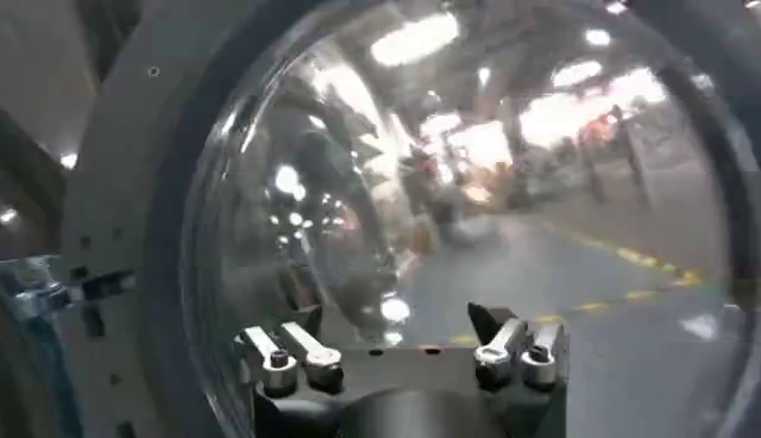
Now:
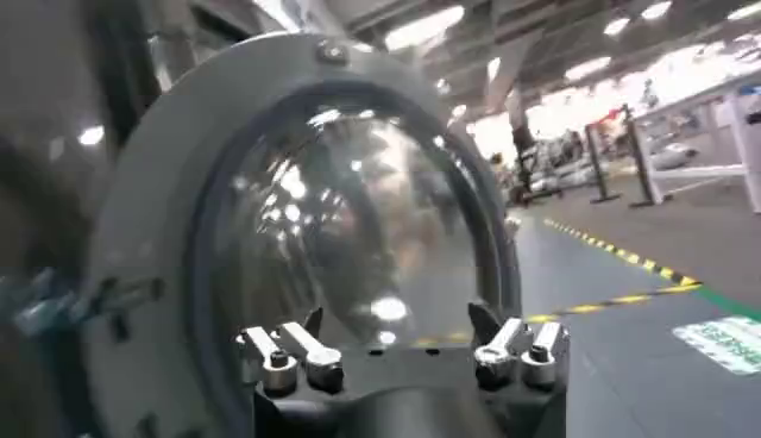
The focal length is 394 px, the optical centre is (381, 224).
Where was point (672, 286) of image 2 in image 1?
[675, 281]
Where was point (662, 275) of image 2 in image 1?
[664, 271]
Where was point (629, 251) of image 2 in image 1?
[629, 250]
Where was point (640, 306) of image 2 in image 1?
[645, 302]
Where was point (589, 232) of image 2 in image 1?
[588, 233]
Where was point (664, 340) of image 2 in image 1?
[670, 335]
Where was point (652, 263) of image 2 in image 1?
[653, 260]
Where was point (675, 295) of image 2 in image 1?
[679, 290]
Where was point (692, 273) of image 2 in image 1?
[694, 267]
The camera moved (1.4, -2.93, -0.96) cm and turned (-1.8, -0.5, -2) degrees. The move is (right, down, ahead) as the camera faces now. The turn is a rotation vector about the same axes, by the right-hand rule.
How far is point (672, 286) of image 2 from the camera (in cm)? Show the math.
Match in image 1: (675, 281)
Lens distortion: small
Corrected for the turn = (675, 281) rotated by (1.8, 0.5, 2) degrees = (677, 279)
Disparity in y = 279 − 286 = -7 px, too small to triangulate
Depth by eye ≈ 162.4 cm
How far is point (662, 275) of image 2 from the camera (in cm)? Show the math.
Match in image 1: (664, 271)
Lens distortion: small
Corrected for the turn = (664, 271) rotated by (1.8, 0.5, 2) degrees = (667, 269)
Disparity in y = 269 − 275 = -6 px, too small to triangulate
Depth by eye ≈ 178.5 cm
